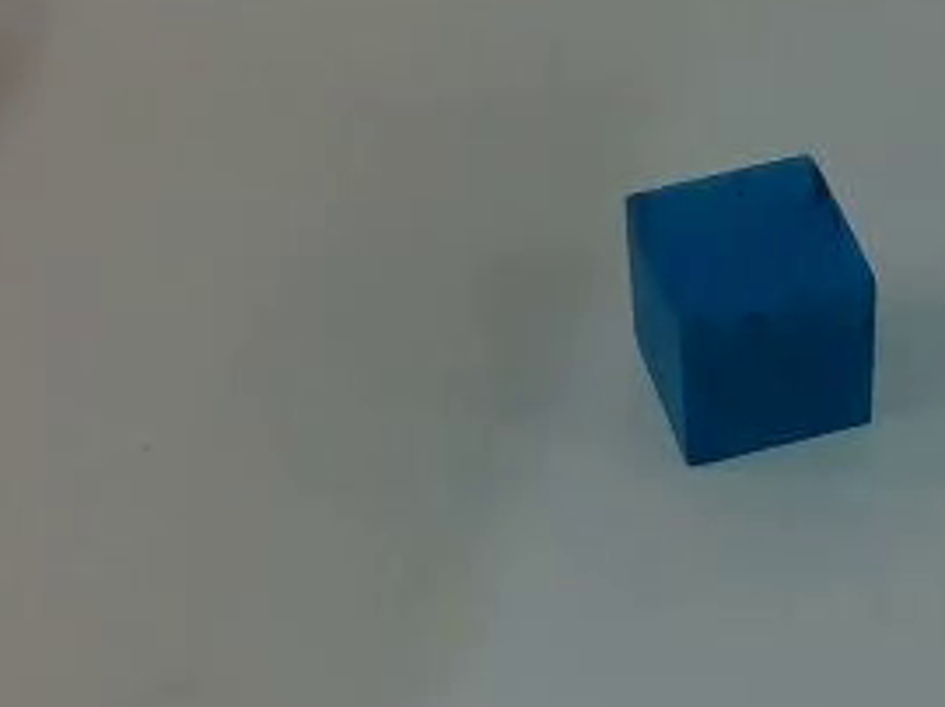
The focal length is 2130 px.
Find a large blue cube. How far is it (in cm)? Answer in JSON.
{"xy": [754, 281], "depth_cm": 49.9}
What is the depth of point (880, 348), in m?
0.557
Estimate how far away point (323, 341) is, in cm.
56.3
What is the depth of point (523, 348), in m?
0.560
